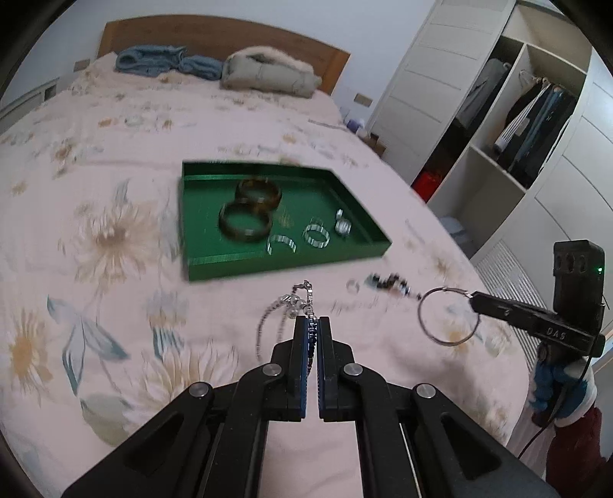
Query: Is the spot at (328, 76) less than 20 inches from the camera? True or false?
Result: False.
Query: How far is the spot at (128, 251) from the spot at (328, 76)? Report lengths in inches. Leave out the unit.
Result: 70.1
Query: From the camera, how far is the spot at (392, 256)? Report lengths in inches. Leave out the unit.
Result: 15.6
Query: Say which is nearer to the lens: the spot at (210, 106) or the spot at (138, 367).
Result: spot at (138, 367)
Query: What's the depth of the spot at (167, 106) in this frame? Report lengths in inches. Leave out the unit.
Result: 21.5
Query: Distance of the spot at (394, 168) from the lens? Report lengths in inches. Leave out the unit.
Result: 62.6
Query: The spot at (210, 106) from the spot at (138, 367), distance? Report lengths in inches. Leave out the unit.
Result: 33.3
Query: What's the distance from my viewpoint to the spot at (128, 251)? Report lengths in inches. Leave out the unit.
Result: 8.2
